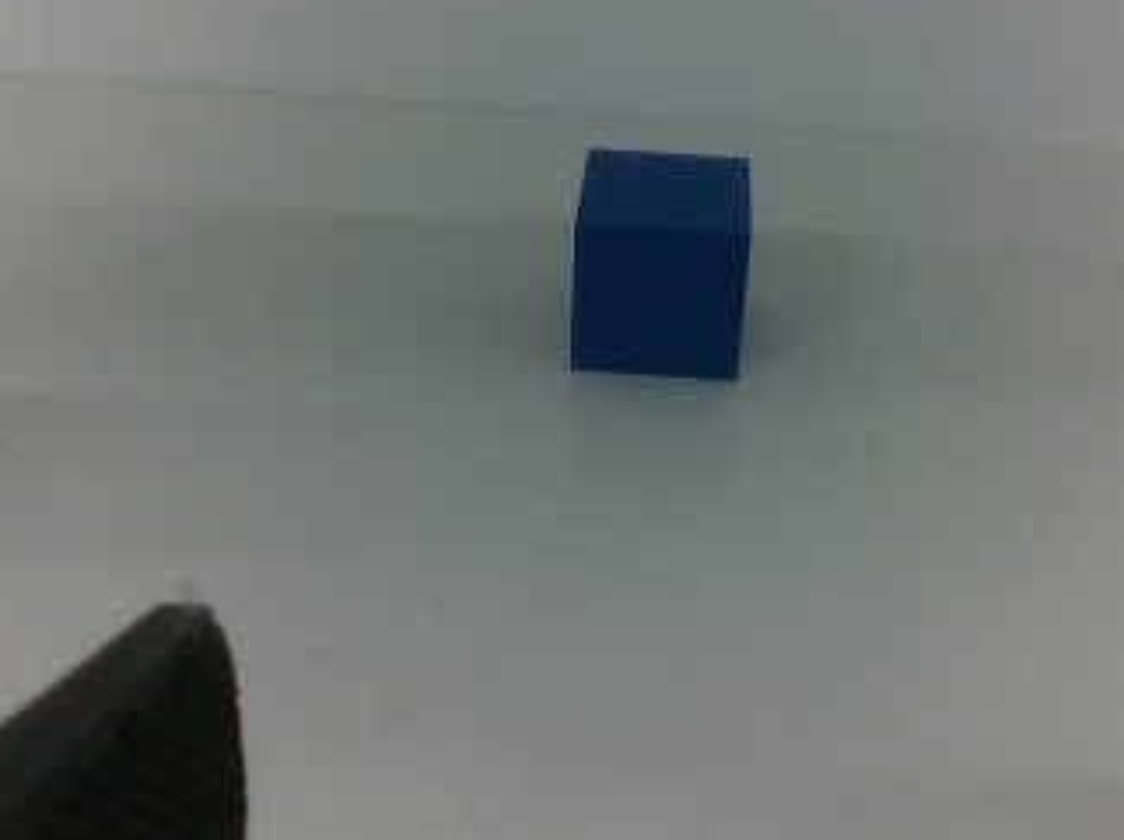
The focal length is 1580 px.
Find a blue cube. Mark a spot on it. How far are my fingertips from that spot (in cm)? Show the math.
Where the fingertips would meet: at (715, 739), depth ≈ 11.9 cm
Blue cube: at (663, 260), depth ≈ 45.6 cm
Forward = object depth - fingertip depth = 45.6 - 11.9 = 33.7 cm
Right of the fingertips ≈ 0.6 cm
Down from the fingertips ≈ -4.7 cm
Total distance = √(forward² + right² + down²) = √(33.7² + 0.6² + (-4.7)²) = 34.0 cm
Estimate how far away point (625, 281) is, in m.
0.460
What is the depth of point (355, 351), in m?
0.480
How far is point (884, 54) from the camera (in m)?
0.635
